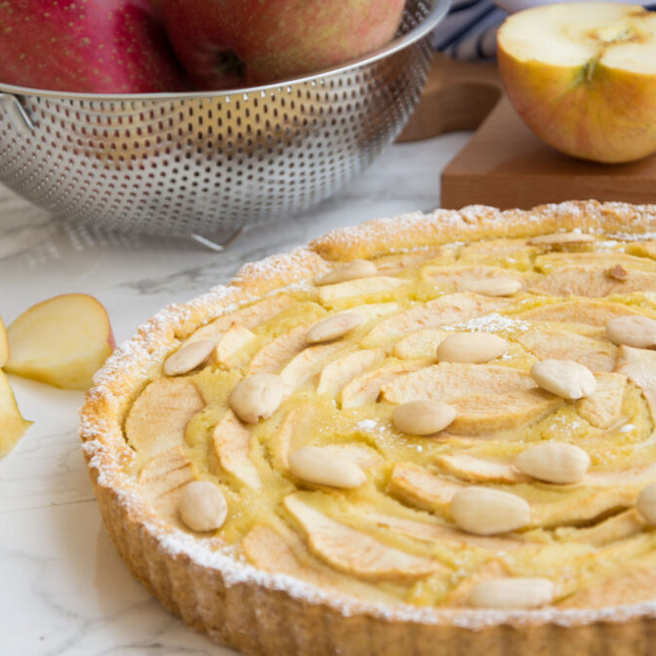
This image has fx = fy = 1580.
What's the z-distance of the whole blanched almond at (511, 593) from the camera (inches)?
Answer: 16.3 in or so.
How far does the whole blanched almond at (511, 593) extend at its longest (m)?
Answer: 0.022 m or so.
